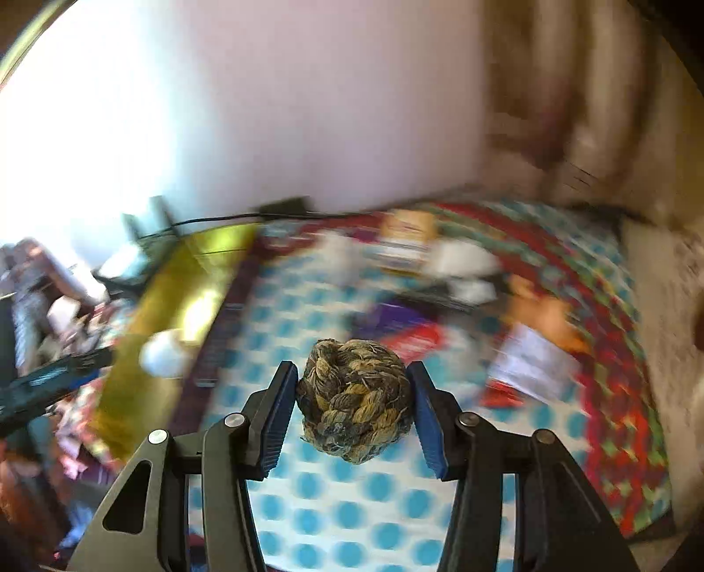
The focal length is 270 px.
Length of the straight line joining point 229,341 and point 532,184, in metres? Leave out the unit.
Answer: 0.432
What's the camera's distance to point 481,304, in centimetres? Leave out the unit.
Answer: 19.2
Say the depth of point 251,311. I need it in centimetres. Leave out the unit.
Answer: 30.7
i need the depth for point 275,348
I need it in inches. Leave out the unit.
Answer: 10.5
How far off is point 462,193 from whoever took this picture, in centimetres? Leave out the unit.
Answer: 34.0
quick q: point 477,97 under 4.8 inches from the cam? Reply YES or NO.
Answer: NO
